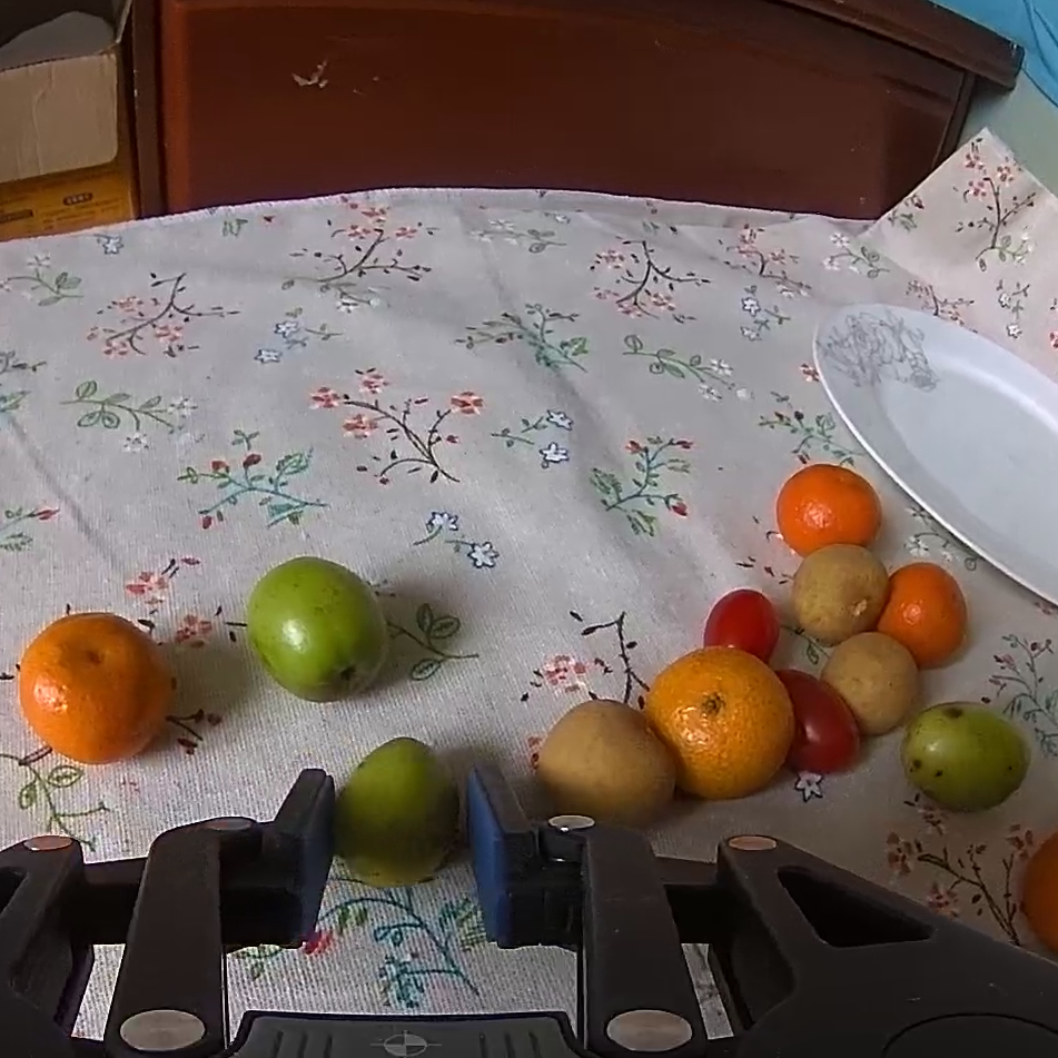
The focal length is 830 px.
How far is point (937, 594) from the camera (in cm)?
20.2
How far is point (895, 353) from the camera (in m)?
0.33
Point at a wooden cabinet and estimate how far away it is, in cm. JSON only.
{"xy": [552, 55], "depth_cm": 31.5}
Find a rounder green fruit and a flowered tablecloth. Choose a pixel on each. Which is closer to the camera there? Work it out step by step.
Rounder green fruit: pixel (315, 628), depth ~ 17.6 cm
Flowered tablecloth: pixel (407, 377), depth ~ 27.8 cm
Compare the depths: 17.6 < 27.8
Closer to the camera: rounder green fruit
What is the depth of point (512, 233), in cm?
34.5
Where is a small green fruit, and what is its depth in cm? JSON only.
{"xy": [396, 828], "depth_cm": 13.8}
